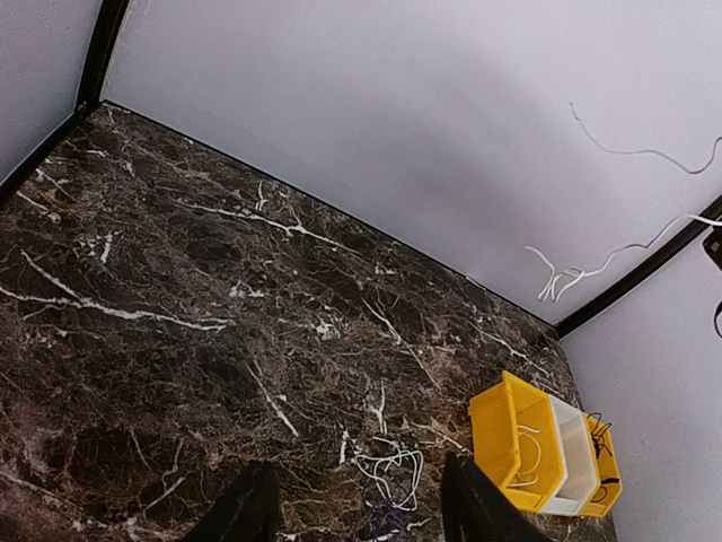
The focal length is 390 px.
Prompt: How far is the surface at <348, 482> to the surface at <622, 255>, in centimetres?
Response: 83.0 cm.

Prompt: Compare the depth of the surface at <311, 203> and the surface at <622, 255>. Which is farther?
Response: The surface at <622, 255>.

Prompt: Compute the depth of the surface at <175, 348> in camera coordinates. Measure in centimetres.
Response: 33.4 cm.

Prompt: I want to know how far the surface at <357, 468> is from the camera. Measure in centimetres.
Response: 36.6 cm.

